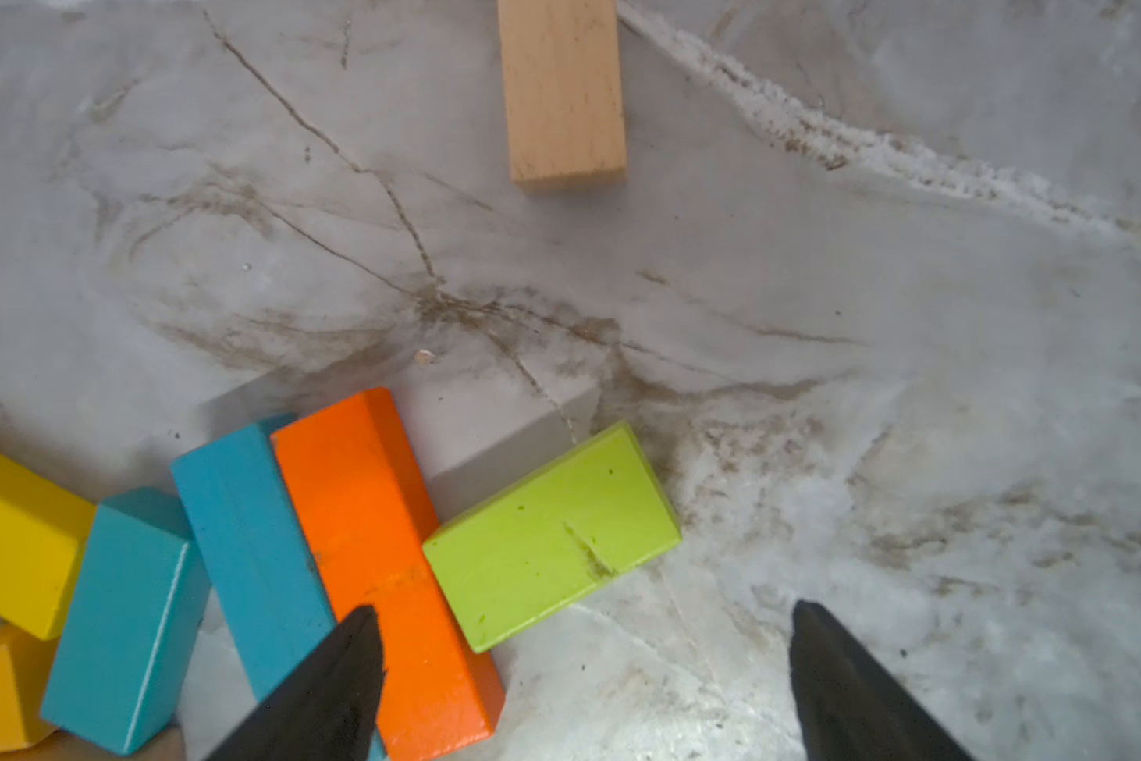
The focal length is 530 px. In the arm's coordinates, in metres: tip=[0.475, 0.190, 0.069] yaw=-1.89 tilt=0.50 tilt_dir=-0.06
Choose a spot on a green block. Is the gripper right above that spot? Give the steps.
Green block: pixel (581, 523)
Going straight down, the gripper lands at: (612, 556)
Offset right in the picture ≈ -0.007 m
Offset up in the picture ≈ 0.008 m
Picture right, in the arm's axes = (cos(yaw), sin(yaw)) = (cos(-1.89), sin(-1.89)) = (-0.314, -0.949)
Picture up, in the arm's axes = (-sin(yaw), cos(yaw)) = (0.949, -0.314)
Move = offset right × picture right + offset up × picture up = -0.007 × (-0.314, -0.949) + 0.008 × (0.949, -0.314) = (0.010, 0.004) m
Target = tip + move = (0.475, 0.190) + (0.010, 0.004) = (0.485, 0.194) m
Length of the move = √(0.010² + 0.004²) = 0.011 m
Lined up (within 0.02 m)? 0.011 < 0.02, so yes
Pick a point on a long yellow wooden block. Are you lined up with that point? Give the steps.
Long yellow wooden block: pixel (19, 523)
Going straight down, the gripper lands at: (612, 556)
Offset right in the picture ≈ -0.164 m
Offset up in the picture ≈ 0.002 m
Picture right, in the arm's axes = (cos(yaw), sin(yaw)) = (cos(-1.89), sin(-1.89)) = (-0.314, -0.949)
Picture up, in the arm's axes = (-sin(yaw), cos(yaw)) = (0.949, -0.314)
Move = offset right × picture right + offset up × picture up = -0.164 × (-0.314, -0.949) + 0.002 × (0.949, -0.314) = (0.053, 0.155) m
Target = tip + move = (0.475, 0.190) + (0.053, 0.155) = (0.528, 0.345) m
Length of the move = √(0.053² + 0.155²) = 0.164 m
Lined up (within 0.02 m)? 0.164 ≥ 0.02, so no
